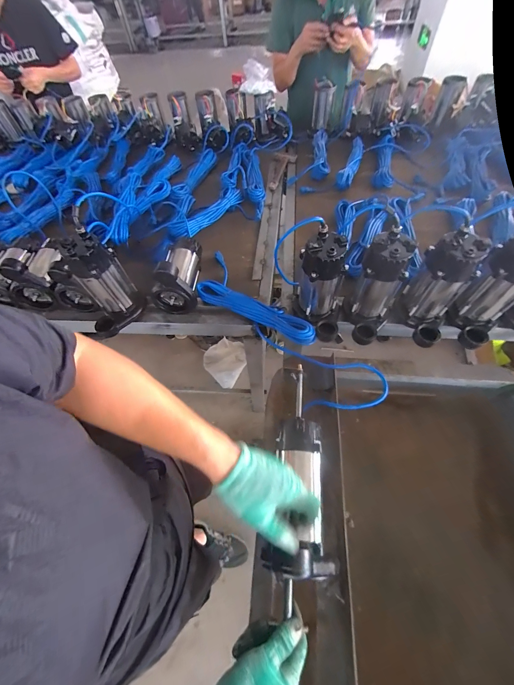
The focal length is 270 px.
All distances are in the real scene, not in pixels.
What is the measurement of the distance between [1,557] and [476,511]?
0.812 metres

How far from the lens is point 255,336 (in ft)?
2.588

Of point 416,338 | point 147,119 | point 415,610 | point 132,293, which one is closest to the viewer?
point 415,610

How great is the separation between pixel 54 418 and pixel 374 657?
663 mm

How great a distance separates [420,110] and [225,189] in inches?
34.23

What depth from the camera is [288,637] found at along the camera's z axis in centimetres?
35.6

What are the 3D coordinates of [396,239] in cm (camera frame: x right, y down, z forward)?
(28.8, -21.4, 55.5)

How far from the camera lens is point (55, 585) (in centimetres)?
18.8

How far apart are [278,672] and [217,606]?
909 mm

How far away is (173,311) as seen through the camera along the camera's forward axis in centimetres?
77.8

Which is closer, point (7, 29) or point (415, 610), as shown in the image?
point (415, 610)

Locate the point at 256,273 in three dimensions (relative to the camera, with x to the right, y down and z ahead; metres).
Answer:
(-0.002, -0.217, 0.841)

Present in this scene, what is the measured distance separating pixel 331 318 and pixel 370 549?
0.575 m

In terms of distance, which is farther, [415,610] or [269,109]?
[269,109]

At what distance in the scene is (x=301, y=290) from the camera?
732 millimetres

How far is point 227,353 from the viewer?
4.642 feet

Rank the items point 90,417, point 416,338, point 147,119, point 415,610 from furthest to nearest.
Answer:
point 147,119 → point 416,338 → point 415,610 → point 90,417

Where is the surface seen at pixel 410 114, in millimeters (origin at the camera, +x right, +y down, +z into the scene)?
(633, -939, 1105)

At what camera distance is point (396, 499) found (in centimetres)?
68.9

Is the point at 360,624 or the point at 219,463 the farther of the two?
the point at 360,624

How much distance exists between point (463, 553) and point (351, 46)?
64.50 inches

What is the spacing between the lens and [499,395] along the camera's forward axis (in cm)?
63.7

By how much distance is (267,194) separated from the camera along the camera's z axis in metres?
1.034
